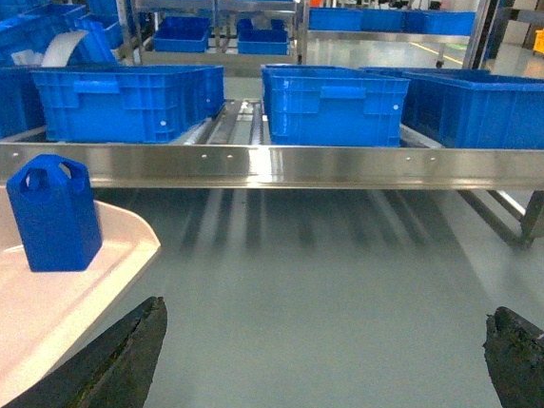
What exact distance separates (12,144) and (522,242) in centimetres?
139.1

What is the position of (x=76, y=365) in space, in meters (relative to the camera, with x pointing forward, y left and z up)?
(0.076, 0.039, -0.032)

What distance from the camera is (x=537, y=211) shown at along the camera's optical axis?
1.129m

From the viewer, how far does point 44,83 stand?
0.878m

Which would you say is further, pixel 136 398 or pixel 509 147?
pixel 509 147

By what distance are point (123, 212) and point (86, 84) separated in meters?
0.655

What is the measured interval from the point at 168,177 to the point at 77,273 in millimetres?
564

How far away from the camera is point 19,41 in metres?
1.215

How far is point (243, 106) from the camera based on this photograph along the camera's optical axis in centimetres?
161.5

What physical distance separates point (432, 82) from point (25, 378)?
42.60 inches

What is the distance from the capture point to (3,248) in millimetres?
334

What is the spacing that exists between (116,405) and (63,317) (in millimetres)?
225

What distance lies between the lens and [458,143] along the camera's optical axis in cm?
90.3

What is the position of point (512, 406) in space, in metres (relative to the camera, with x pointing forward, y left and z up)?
(0.087, -0.056, -0.048)

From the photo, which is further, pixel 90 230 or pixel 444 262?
pixel 444 262

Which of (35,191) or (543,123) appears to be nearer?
(35,191)

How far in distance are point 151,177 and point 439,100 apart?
2.487 ft

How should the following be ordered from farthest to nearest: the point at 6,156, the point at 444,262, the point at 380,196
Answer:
the point at 380,196, the point at 444,262, the point at 6,156

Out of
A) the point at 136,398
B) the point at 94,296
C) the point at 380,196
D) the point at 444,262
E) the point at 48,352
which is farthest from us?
the point at 380,196

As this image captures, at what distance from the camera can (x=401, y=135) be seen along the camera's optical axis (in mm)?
1071

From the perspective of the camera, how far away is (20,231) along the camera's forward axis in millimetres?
294

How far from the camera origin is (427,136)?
1077 mm

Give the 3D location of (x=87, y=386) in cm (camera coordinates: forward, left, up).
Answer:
(6.8, 3.3, -3.3)
